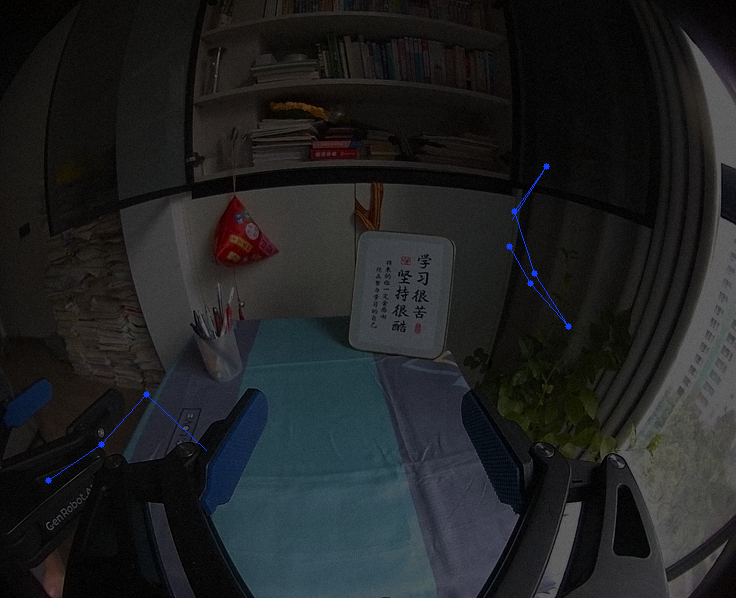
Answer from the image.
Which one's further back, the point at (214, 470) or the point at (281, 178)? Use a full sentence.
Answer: Of the point at (214, 470) and the point at (281, 178), the more remote from the camera is the point at (281, 178).
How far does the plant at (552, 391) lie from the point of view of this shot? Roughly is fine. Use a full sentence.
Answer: The camera is separated from the plant at (552, 391) by 55 centimeters.
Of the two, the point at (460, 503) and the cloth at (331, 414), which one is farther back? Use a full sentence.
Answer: Comparing the point at (460, 503) with the cloth at (331, 414), the object at greater depth is the cloth at (331, 414).
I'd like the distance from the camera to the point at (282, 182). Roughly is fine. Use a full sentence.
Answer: The scene depth at the point at (282, 182) is 73 centimeters.
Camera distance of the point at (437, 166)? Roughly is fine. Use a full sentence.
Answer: Measured from the camera, the point at (437, 166) is 74 centimeters away.
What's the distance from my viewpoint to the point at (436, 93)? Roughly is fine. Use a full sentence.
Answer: From where the picture was taken, the point at (436, 93) is about 67 centimeters away.
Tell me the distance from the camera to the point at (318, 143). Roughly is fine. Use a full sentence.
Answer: The range from the camera to the point at (318, 143) is 69 centimeters.
